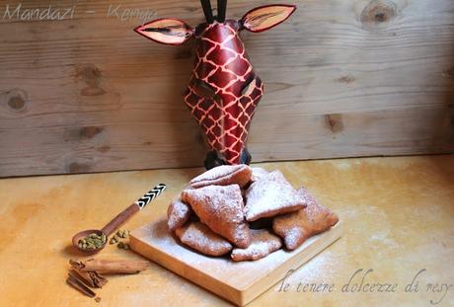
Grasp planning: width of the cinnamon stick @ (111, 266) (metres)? The cinnamon stick @ (111, 266): about 0.015 m.
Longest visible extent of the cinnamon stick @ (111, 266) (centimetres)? close to 8.1 cm
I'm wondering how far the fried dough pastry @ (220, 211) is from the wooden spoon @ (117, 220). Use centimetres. They're about 16.5 cm apart.
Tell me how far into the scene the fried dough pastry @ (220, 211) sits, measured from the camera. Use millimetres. 905 mm, roughly.
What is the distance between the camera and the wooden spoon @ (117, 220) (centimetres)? The wooden spoon @ (117, 220) sits about 101.5 cm away.
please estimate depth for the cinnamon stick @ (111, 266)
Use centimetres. Roughly 91.1 cm from the viewpoint.
